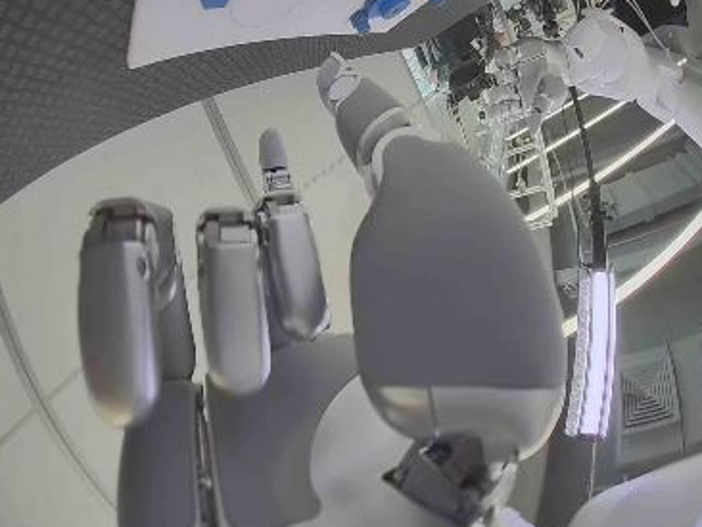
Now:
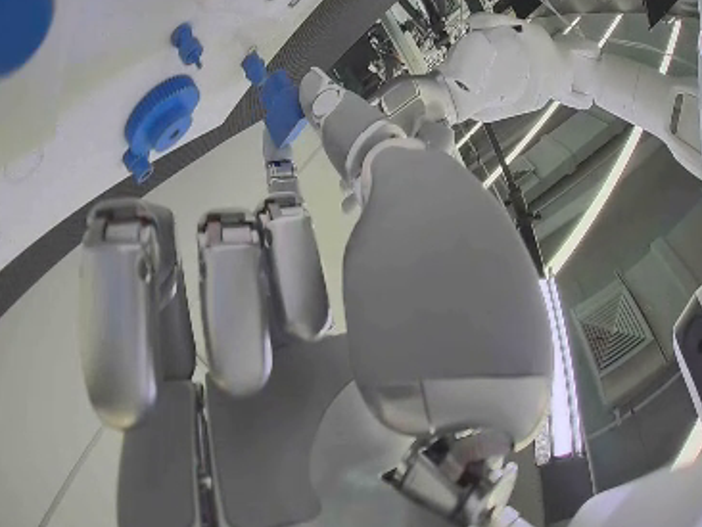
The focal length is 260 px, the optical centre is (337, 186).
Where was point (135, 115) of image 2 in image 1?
out of view
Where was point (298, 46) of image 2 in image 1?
out of view
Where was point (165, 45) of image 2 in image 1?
out of view
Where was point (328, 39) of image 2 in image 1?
out of view
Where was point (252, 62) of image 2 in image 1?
out of view
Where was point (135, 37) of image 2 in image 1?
out of view
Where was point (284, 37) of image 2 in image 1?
out of view
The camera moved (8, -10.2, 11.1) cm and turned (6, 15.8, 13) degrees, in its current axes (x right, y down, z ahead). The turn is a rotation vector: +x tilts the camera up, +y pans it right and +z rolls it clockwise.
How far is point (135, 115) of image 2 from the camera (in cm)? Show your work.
Same point in image 1: out of view, so can't triangulate
Estimated depth ≈ 14.1 cm
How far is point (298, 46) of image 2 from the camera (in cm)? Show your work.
Same point in image 1: out of view, so can't triangulate
Estimated depth ≈ 35.1 cm
